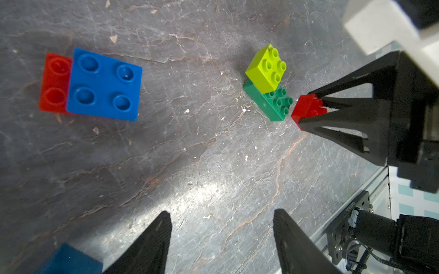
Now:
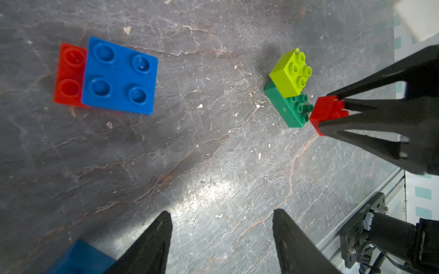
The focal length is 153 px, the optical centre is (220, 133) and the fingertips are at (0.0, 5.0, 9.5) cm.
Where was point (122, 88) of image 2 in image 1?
[107, 96]
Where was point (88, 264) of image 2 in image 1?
[74, 267]
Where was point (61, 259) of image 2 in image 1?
[47, 264]
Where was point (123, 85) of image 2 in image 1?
[107, 93]
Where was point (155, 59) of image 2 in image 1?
[139, 68]
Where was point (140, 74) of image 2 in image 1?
[124, 82]
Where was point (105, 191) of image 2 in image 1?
[91, 195]
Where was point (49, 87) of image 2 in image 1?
[34, 94]
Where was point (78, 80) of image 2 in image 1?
[63, 88]
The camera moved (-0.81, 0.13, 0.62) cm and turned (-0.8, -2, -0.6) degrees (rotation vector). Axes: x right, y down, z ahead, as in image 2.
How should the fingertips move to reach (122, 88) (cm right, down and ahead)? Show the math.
In image 1: (107, 96)
Lens distortion: small
Corrected for the turn = (107, 96) rotated by (0.8, 2, 0.6) degrees = (115, 94)
Disparity in x = 115 − 122 = -7 px, too small to triangulate
Depth by eye ≈ 8.0 cm
Right of the camera ≈ -5.2 cm
Down from the camera ≈ -2.2 cm
From the fingertips = (right, down, depth) − fingertips = (-5.2, -2.2, 8.0) − (0.0, 5.0, 9.5) = (-5.2, -7.2, -1.5) cm
Between the fingers? no
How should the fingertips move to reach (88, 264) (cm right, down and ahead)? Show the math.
In image 1: (74, 267)
Lens distortion: small
Corrected for the turn = (74, 267) rotated by (0.8, 2, 0.6) degrees = (84, 258)
Disparity in y = 258 − 264 = -6 px, too small to triangulate
Depth by eye ≈ 9.3 cm
Right of the camera ≈ -8.1 cm
Down from the camera ≈ 7.5 cm
From the fingertips = (right, down, depth) − fingertips = (-8.1, 7.5, 9.3) − (0.0, 5.0, 9.5) = (-8.1, 2.5, -0.2) cm
Between the fingers? no
